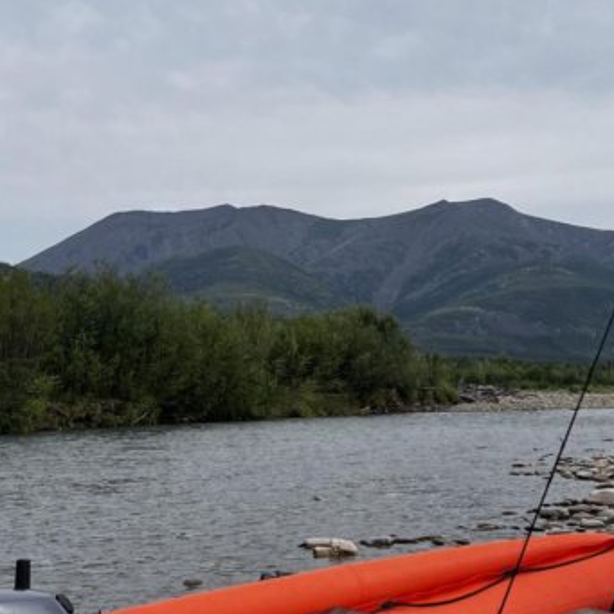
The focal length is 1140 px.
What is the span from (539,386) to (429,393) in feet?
56.8

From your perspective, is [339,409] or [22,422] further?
[339,409]

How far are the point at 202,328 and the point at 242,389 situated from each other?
3001 mm

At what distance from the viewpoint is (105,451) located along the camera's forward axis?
96.8ft

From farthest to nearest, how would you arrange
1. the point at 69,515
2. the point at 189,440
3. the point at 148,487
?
the point at 189,440, the point at 148,487, the point at 69,515

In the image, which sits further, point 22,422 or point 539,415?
point 539,415

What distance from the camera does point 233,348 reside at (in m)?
47.5

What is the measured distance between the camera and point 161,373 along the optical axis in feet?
146

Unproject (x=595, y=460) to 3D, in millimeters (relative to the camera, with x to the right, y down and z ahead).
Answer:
(6149, 3274, 24397)

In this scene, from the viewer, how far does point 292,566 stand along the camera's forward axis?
1235 cm

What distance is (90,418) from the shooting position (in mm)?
41541

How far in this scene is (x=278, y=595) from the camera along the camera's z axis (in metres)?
6.42

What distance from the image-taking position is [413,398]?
58029 millimetres

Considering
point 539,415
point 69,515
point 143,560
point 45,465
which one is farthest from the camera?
point 539,415

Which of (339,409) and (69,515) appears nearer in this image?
(69,515)

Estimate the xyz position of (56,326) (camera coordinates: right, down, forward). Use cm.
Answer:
(-924, 74, 4250)

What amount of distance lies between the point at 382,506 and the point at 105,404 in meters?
26.5

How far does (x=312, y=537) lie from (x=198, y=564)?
2234 millimetres

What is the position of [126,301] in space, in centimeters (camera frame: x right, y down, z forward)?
(-712, -20, 4541)

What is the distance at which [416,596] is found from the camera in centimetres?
710

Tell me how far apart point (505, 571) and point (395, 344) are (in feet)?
165

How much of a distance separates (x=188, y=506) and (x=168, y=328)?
2811 centimetres

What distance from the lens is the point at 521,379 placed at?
76203mm
